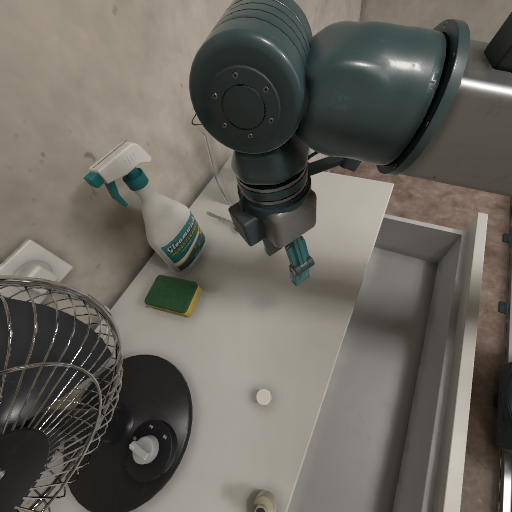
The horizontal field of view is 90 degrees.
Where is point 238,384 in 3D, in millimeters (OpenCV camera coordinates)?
(-29, 210, 417)

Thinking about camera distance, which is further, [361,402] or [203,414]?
[361,402]

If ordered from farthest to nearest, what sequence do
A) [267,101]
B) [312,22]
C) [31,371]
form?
[312,22], [31,371], [267,101]

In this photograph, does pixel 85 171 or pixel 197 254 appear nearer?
pixel 85 171

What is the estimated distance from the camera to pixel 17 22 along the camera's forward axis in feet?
1.019

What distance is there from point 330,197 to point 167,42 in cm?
45.1

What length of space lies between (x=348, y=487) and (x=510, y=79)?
1.986 feet

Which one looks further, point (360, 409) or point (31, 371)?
point (360, 409)

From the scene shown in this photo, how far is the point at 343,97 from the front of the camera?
0.136 meters

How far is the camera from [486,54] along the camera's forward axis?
13.8 cm

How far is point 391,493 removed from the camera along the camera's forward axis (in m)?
0.446

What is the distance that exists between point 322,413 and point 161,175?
0.614 meters

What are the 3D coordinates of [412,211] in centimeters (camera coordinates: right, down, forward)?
(101.6, -28.9, 166.1)

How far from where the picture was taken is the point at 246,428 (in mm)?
383

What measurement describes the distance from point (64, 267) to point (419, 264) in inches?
30.67

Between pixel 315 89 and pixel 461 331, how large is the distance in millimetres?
481

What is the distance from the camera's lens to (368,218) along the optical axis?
0.546 meters

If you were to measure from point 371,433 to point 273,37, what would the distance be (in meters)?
0.621

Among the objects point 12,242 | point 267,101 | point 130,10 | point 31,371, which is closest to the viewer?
point 267,101

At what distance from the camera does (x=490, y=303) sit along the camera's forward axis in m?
1.285

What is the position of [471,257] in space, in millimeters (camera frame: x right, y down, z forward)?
(413, 3, 491)

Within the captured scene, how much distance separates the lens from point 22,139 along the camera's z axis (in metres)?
0.346

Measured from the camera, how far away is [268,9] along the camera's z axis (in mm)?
136
